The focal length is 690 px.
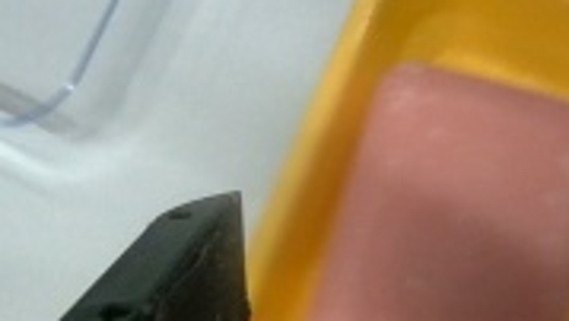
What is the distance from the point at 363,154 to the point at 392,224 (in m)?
0.02

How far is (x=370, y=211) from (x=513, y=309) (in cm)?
3.5

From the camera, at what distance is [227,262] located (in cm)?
9.5

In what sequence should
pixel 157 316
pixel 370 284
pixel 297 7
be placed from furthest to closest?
pixel 297 7 → pixel 370 284 → pixel 157 316

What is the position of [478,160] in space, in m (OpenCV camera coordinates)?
(0.040, 0.000, 0.138)

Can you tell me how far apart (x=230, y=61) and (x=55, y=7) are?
0.193 feet

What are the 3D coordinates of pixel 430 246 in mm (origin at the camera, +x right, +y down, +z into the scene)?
(30, 17, 137)

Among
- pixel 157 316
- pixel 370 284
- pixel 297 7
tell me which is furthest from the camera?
pixel 297 7

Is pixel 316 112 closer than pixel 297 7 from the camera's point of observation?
Yes

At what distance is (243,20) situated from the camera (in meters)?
0.21

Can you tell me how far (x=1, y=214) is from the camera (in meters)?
0.21

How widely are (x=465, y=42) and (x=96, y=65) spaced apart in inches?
4.30

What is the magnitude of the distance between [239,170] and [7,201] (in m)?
0.07

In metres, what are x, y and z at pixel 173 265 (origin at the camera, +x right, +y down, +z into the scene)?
(-0.012, 0.012, 0.080)

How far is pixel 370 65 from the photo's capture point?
0.16 metres

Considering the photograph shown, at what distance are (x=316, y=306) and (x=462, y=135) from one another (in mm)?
47

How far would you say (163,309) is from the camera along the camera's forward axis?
74 mm

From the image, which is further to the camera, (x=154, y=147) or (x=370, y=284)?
(x=154, y=147)

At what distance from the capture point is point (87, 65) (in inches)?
8.54

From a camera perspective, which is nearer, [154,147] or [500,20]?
[500,20]

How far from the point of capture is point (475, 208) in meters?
0.14

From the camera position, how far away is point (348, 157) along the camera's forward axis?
0.16 meters

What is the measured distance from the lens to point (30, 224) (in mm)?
212
